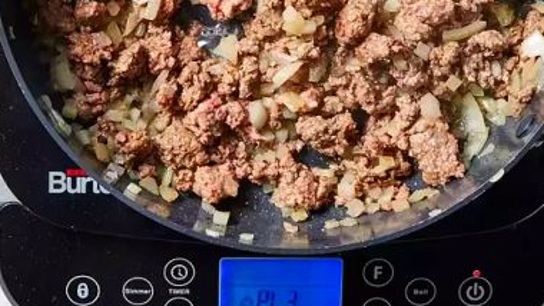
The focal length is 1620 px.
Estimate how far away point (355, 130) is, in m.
0.879
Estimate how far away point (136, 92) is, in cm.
88.3
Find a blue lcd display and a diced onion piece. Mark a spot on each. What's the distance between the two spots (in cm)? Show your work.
Blue lcd display: pixel (279, 289), depth ≈ 88.5 cm
Diced onion piece: pixel (471, 127), depth ≈ 87.9 cm
Difference in the image plane ≈ 13.7 cm
Depth difference = 88.5 - 87.9 = 0.6 cm
Total distance = √(difference in the image plane² + depth difference²) = √(13.7² + 0.6²) = 13.7 cm
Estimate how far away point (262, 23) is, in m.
0.877
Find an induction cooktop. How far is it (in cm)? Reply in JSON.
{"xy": [244, 290], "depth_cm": 88.4}
